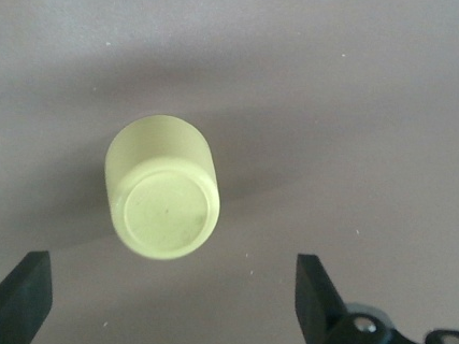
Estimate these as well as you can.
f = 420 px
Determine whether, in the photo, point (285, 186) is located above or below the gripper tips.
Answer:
above
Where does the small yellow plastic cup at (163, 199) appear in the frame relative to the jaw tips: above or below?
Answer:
above
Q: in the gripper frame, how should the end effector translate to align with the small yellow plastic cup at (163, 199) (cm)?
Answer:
left by 1.0 centimeters, then up by 1.0 centimeters
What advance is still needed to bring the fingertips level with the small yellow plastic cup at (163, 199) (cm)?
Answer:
4.8 centimeters
